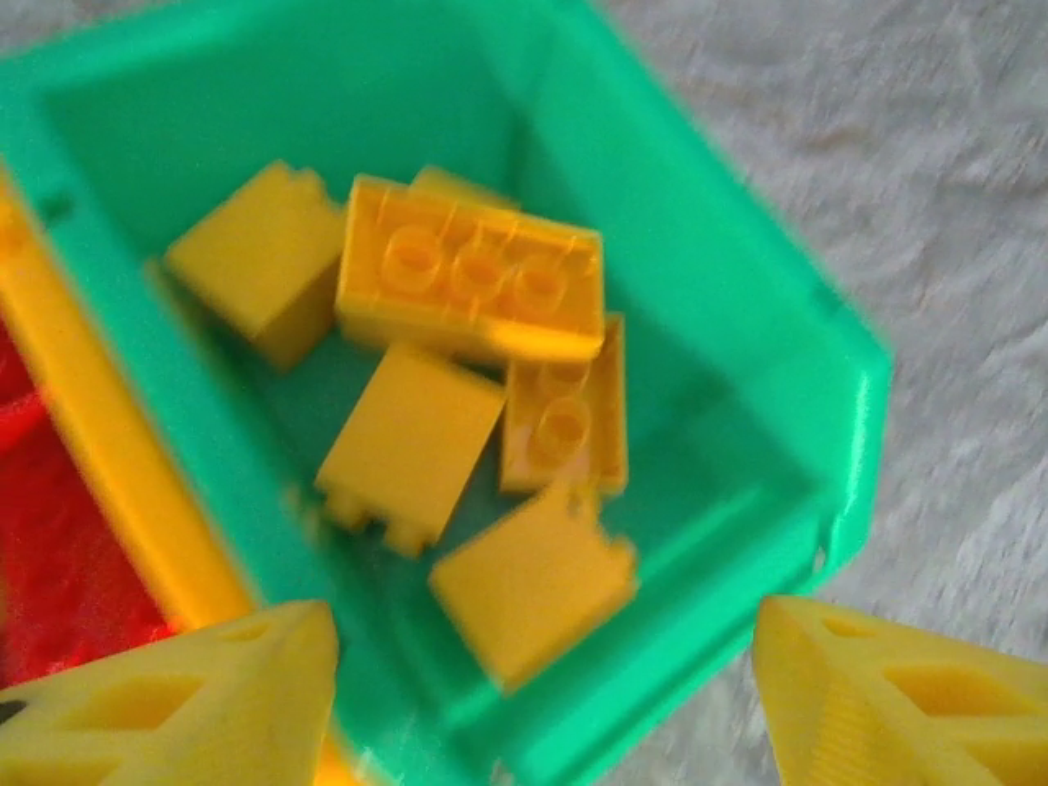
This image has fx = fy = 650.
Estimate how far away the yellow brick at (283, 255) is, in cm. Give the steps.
True span ≈ 4.1 cm
Endpoints: (222, 317), (335, 203)
Span in pixels = √((335 - 222)² + (317 - 203)²) = 161 px
Depth = focal length · true span / span in pixels = 650 · 4.1 / 161 = 16.6 cm
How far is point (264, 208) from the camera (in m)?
0.164
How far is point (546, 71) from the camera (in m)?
0.151
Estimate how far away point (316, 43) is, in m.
0.144
